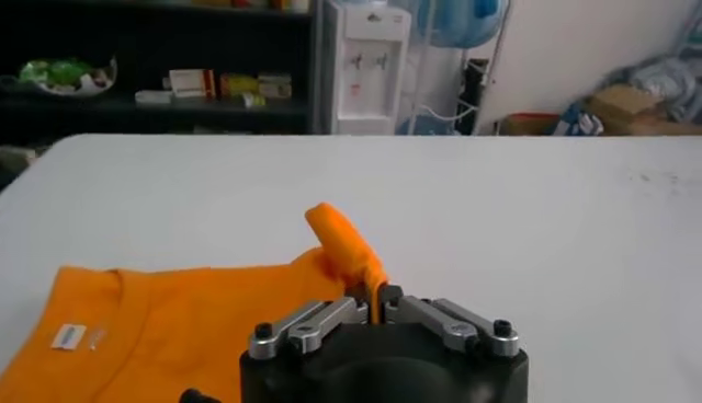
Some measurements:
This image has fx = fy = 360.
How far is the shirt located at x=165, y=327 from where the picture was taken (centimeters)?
27.3 cm

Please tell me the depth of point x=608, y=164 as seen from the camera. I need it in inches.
23.1 in

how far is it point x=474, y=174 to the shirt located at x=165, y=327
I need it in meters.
0.424 m

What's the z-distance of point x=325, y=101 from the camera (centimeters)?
157.5 cm

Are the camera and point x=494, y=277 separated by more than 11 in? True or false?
true

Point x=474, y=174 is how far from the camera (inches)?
20.4 in

